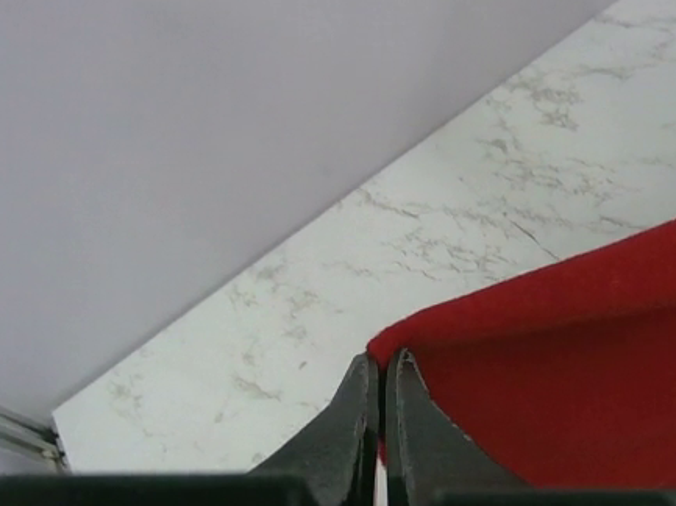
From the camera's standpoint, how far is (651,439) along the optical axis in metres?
0.17

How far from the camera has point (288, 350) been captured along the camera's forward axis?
0.71m

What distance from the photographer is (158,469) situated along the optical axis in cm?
68.2

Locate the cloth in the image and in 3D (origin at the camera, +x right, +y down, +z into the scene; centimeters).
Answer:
(631, 367), at (8.2, 3.2, 16.2)

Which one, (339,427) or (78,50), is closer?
(339,427)

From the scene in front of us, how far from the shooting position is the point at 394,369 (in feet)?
0.42

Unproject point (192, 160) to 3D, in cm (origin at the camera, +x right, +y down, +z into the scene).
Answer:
(-15.3, -9.8, 67.2)

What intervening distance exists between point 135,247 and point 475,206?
0.40 m

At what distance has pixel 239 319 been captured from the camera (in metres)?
0.76

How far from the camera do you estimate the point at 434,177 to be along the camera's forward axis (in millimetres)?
787

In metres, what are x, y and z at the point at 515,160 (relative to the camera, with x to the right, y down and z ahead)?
(0.224, -0.117, 0.761)

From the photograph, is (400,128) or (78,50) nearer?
(78,50)

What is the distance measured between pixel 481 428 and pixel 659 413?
0.05 m

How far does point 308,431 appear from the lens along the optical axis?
0.10 metres

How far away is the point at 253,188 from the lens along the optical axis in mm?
735

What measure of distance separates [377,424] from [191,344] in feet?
2.29

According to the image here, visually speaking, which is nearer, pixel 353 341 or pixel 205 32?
pixel 205 32

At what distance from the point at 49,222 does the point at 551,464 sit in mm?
585
